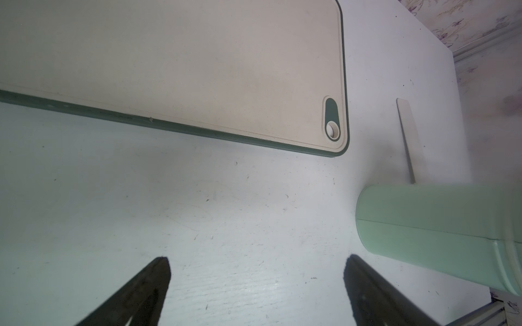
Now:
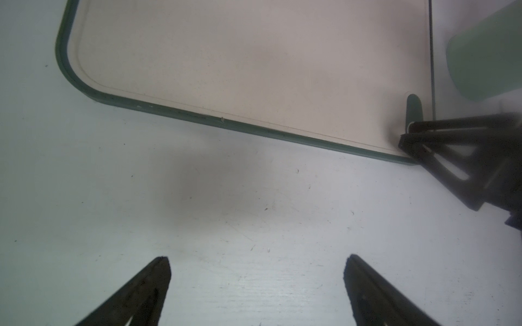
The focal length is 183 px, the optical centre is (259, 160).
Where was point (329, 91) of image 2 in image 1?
[261, 93]
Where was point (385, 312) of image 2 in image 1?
on the gripper
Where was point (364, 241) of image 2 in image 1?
[297, 219]
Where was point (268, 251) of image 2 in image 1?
[212, 238]
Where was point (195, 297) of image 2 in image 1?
hidden
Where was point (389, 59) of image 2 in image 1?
[310, 67]
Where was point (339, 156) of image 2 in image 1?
[272, 149]
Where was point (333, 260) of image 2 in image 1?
[271, 238]
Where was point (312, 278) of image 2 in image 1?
[254, 257]
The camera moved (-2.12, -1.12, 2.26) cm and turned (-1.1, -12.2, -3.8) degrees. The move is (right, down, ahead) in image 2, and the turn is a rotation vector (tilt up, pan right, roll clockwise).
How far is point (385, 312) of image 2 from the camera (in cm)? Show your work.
Match in image 1: it moves with the camera, so can't triangulate
Depth ≈ 6.6 cm
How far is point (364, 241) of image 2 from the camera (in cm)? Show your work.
Match in image 1: (297, 219)
Lens distortion: small, but non-square pixels can throw off triangulation
Depth ≈ 19.9 cm
